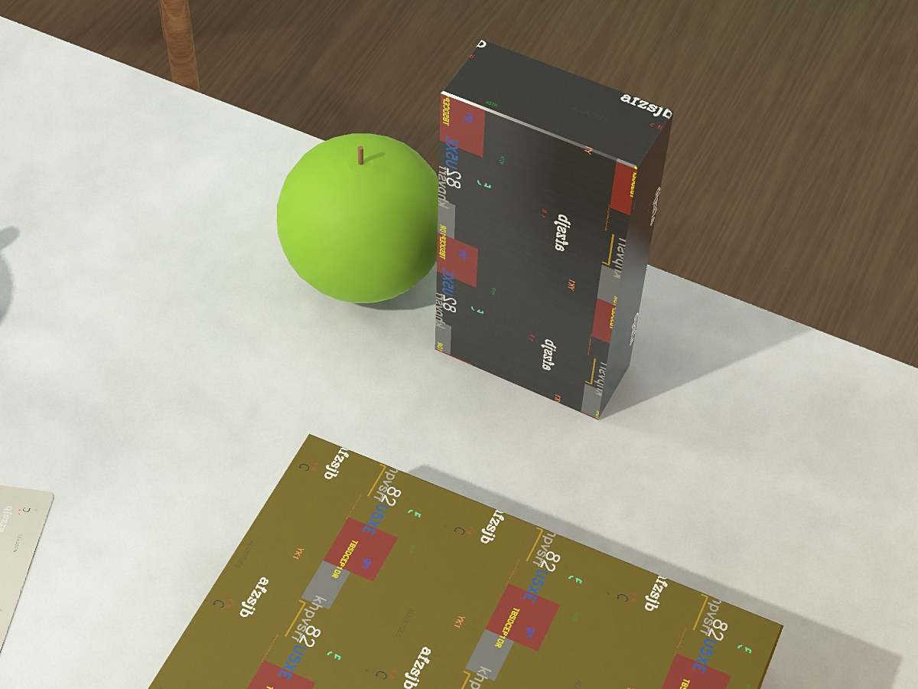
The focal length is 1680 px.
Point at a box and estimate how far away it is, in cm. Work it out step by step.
Pixel: (545, 224)
Edges: (438, 212), (649, 248)
Span in the image = sqrt((649 - 438)**2 + (248 - 212)**2) = 214 px
True span ~ 9.3 cm
Depth = focal length * true span / span in the image = 1680 * 9.3 / 214 = 73.0 cm
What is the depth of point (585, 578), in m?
0.664
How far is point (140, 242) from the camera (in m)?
0.848
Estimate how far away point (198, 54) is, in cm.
223.5
